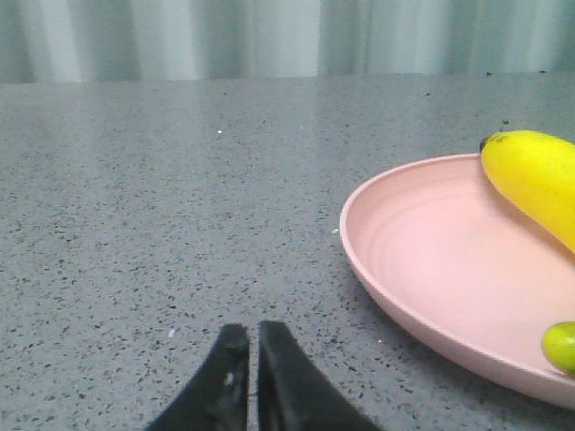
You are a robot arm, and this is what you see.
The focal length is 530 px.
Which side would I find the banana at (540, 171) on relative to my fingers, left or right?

right

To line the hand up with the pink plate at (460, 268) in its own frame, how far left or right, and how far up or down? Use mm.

right 105, down 34

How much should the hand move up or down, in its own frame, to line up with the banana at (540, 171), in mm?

up 10

